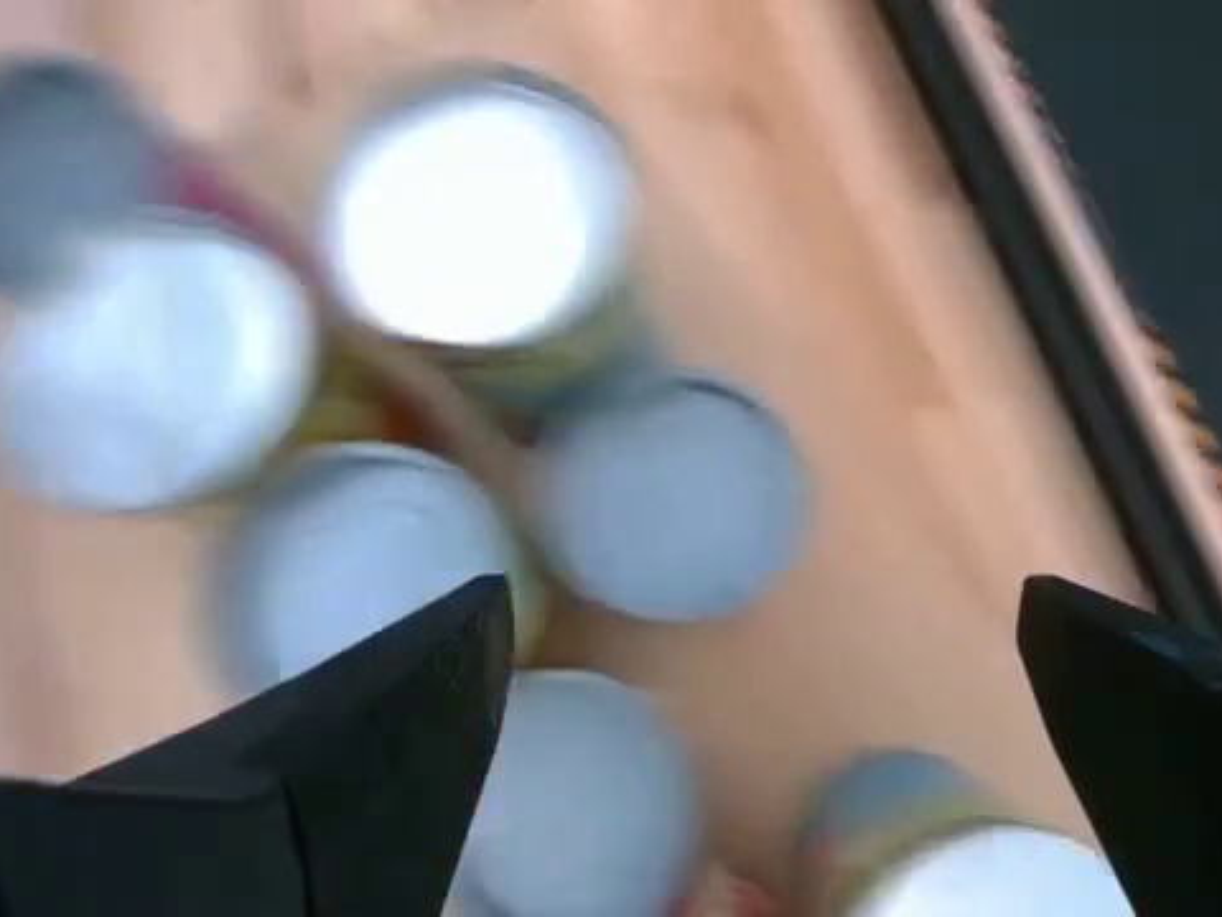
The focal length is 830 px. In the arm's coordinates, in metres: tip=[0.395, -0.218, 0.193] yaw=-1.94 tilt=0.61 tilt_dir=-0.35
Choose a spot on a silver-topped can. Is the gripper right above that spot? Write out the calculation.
Silver-topped can: at (479, 194)
Going straight down, the gripper lands at: (738, 648)
Error right in the picture ≈ -0.062 m
Error up in the picture ≈ 0.095 m
Picture right, in the arm's axes = (cos(yaw), sin(yaw)) = (cos(-1.94), sin(-1.94)) = (-0.361, -0.933)
Picture up, in the arm's axes = (-sin(yaw), cos(yaw)) = (0.933, -0.361)
Move = error right · picture right + error up · picture up = -0.062 · (-0.361, -0.933) + 0.095 · (0.933, -0.361) = (0.111, 0.024) m
New position = tip + move = (0.395, -0.218) + (0.111, 0.024) = (0.506, -0.194) m
Length of the move = √(0.111² + 0.024²) = 0.114 m
Lined up (within 0.02 m)? 0.114 ≥ 0.02, so no
